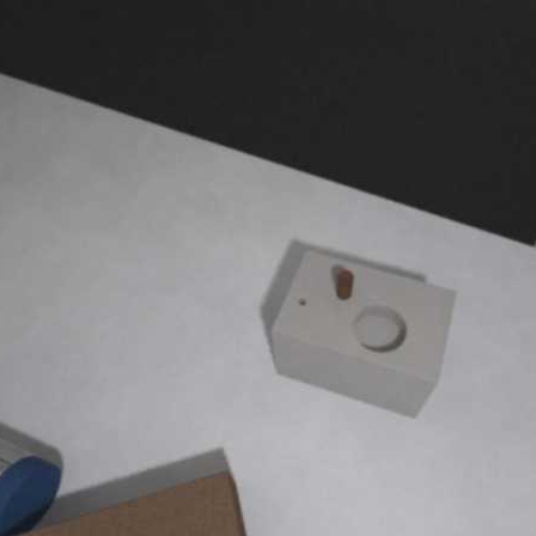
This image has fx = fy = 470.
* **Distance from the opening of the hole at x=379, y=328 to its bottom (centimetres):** 1.4 centimeters
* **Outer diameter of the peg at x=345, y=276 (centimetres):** 1.1 centimeters
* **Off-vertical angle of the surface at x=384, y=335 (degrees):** 90°
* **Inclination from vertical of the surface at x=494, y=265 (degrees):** 90°
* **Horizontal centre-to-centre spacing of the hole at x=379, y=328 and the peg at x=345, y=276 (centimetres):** 3.5 centimeters
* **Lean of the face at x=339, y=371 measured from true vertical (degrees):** 0°
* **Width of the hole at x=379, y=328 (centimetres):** 3.5 centimeters
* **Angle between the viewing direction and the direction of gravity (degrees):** 35°
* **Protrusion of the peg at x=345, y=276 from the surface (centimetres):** 2.1 centimeters
